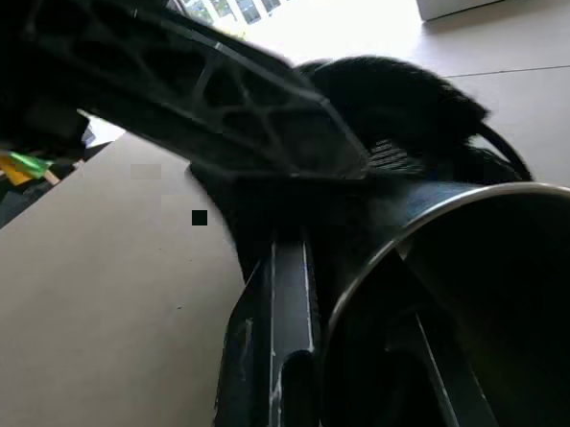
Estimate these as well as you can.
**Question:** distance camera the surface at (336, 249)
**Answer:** 6.8 cm.

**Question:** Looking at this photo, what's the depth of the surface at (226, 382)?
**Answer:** 5.6 cm.

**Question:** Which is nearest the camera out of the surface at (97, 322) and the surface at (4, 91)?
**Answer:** The surface at (4, 91).

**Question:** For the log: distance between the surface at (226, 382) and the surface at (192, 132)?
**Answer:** 4.5 cm.

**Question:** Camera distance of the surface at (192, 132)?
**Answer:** 7.3 cm.

